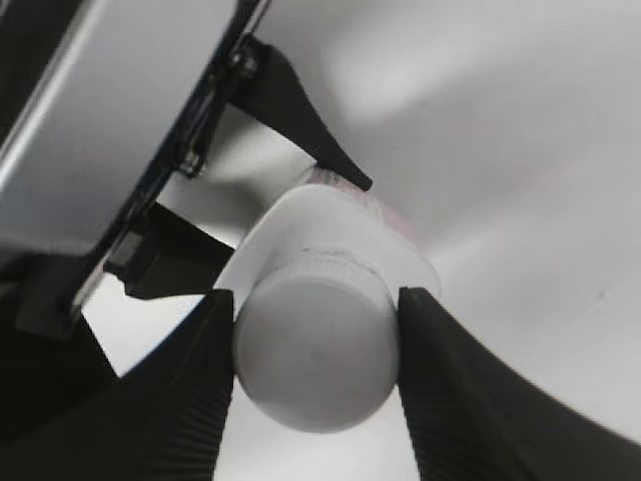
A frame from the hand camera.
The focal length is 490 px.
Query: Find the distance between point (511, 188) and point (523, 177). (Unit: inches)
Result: ~0.3 in
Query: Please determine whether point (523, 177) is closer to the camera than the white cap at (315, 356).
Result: no
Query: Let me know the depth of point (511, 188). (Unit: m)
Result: ~0.223 m
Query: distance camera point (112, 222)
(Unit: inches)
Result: ~3.9 in
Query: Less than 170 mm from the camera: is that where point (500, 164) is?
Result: no
